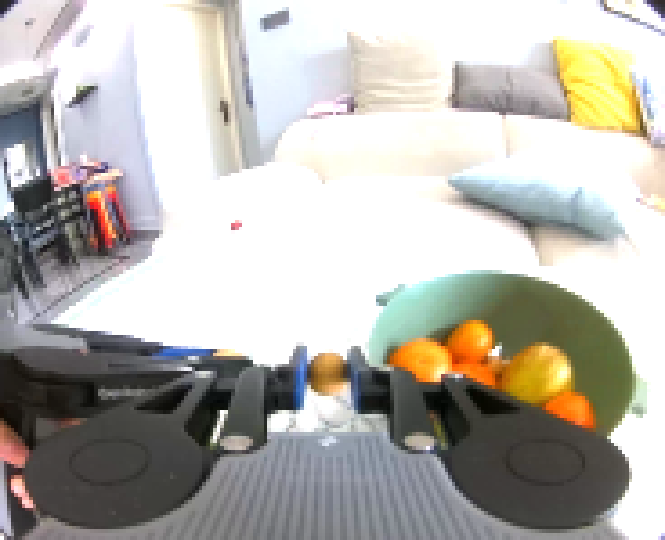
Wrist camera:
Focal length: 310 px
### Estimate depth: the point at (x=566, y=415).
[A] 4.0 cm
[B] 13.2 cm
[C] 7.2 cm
B

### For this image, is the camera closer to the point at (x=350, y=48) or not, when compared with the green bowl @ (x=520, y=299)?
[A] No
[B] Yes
A

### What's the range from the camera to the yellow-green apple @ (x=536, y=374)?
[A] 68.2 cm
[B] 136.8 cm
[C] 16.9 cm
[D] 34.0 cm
C

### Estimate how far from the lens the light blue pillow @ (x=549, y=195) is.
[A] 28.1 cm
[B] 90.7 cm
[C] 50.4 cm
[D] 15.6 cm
C

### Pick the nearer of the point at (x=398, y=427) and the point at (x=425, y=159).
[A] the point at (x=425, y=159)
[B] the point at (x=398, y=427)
B

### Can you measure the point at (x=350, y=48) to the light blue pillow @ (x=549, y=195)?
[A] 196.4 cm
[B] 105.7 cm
B

